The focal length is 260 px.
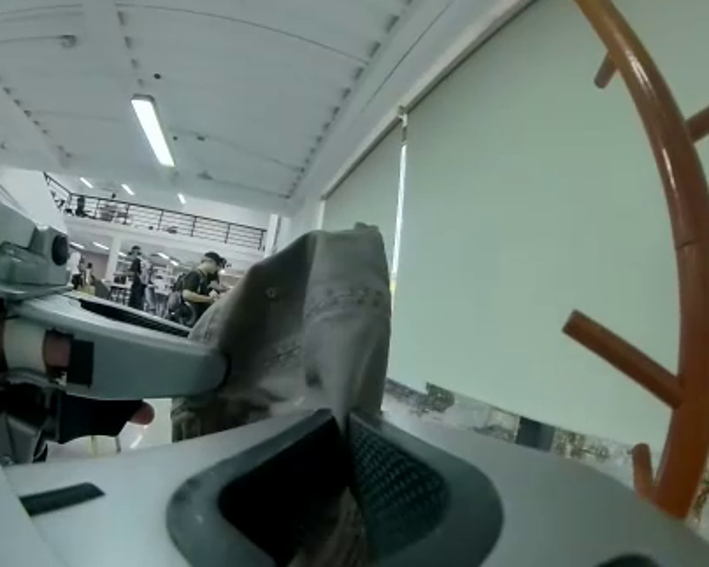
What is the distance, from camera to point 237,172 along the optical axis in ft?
10.625

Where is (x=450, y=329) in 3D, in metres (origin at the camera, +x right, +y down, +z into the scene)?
(0.394, 0.187, 1.056)

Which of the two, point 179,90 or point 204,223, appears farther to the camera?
point 204,223

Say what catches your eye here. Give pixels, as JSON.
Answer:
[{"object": "cloth", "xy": [299, 316]}]

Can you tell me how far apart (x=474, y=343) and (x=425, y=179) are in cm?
89.0

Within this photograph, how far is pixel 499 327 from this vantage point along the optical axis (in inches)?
33.20

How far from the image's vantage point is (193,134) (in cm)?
238.3

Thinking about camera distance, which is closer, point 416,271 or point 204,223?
point 416,271

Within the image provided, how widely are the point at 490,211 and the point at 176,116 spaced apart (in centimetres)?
291.5

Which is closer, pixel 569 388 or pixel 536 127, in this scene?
pixel 569 388

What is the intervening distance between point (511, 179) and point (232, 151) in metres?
3.010

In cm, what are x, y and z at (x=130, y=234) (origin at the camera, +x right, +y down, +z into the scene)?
(-364.0, -80.4, 347.8)

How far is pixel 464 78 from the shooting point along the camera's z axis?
112.0cm

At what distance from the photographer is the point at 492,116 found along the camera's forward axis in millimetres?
957

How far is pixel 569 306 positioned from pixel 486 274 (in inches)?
12.97

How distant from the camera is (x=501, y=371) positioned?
2.630ft

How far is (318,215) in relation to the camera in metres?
3.182

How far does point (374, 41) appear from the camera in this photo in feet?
4.553
